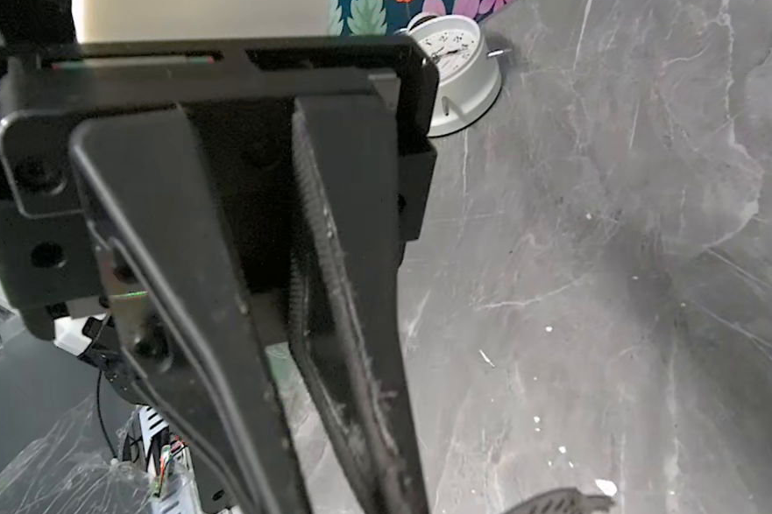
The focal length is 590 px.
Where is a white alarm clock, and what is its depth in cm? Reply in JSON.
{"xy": [448, 35], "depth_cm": 59.8}
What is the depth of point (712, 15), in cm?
55.0
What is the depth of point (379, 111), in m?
0.121
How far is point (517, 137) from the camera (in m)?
0.564
